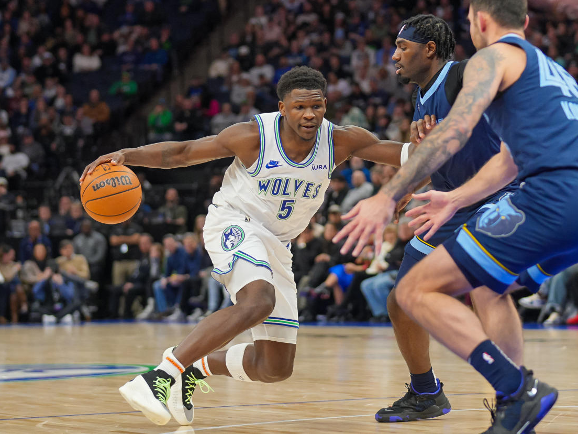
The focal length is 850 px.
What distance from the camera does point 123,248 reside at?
611 inches

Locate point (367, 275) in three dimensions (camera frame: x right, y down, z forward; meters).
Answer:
(1.19, 0.88, 12.86)

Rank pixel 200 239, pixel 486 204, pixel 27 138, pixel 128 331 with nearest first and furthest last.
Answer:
pixel 486 204
pixel 128 331
pixel 200 239
pixel 27 138

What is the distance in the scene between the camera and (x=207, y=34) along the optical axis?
72.3 ft

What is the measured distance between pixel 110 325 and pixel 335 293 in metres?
3.72

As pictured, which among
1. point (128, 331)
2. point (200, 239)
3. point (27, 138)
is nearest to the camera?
point (128, 331)

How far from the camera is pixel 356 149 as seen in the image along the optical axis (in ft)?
16.2

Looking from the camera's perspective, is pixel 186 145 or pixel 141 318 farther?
pixel 141 318

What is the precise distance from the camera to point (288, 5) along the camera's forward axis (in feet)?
65.6

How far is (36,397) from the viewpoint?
5.22 meters

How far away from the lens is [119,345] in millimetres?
9388

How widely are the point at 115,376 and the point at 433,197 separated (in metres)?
3.68

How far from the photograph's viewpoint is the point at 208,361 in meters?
4.77

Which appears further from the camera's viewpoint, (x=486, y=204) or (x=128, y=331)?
(x=128, y=331)

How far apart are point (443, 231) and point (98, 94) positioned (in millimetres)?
16755

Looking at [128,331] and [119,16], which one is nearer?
[128,331]

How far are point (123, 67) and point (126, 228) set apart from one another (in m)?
6.73

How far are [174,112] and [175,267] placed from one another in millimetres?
5042

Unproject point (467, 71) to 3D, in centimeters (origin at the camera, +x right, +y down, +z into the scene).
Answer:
(69, -56, 329)

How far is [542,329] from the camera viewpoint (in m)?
11.0

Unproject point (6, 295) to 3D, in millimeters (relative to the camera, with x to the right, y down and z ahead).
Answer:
(-4922, 1373, 14733)

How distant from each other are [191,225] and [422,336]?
457 inches

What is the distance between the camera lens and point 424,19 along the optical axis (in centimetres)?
459
